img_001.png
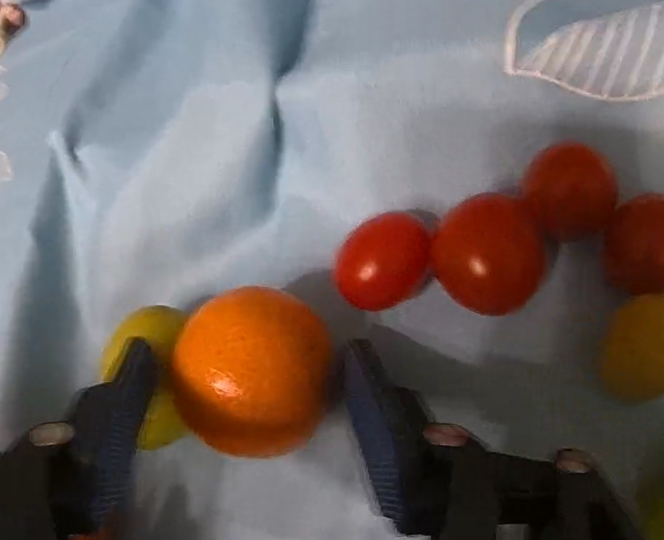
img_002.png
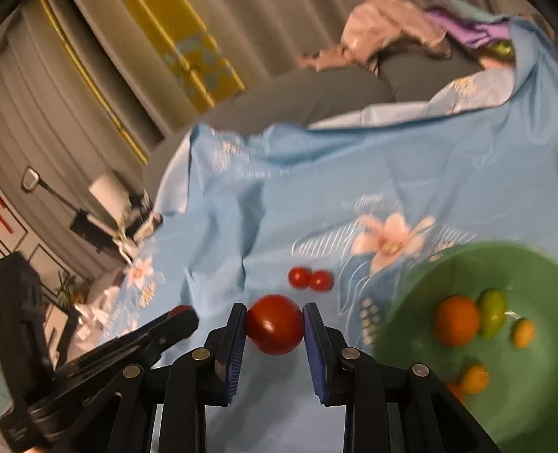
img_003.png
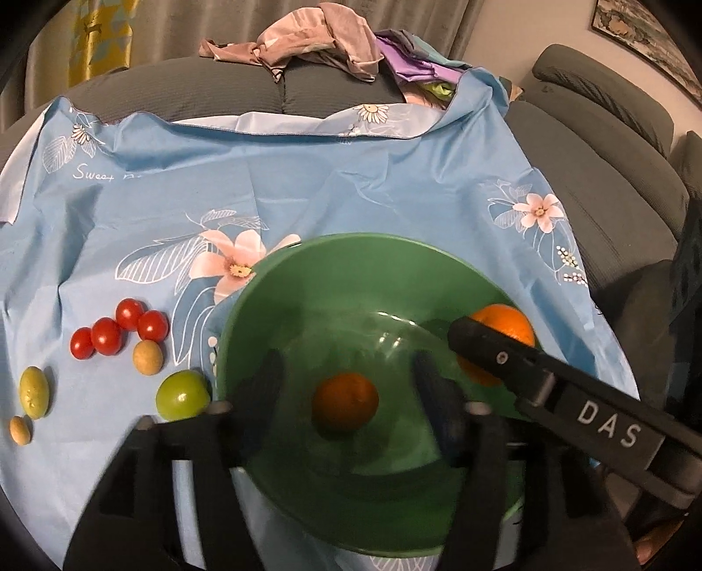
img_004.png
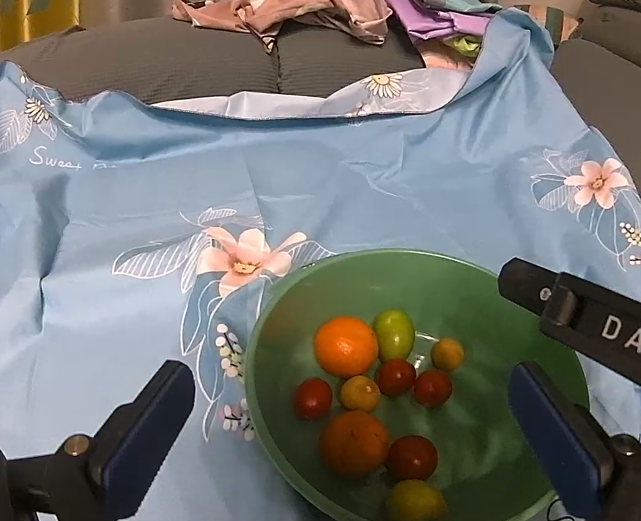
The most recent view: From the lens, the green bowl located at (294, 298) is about 24.6 cm away.
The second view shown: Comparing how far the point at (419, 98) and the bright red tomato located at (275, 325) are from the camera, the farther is the point at (419, 98).
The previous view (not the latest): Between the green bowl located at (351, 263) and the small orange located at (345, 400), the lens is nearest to the small orange.
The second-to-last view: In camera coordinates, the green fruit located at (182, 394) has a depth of 13.5 cm.
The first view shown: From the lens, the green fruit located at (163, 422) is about 12.5 cm away.
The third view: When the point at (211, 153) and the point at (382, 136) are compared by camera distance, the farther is the point at (382, 136).
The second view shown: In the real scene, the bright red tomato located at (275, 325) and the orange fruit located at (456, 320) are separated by 15.9 cm, point to point.
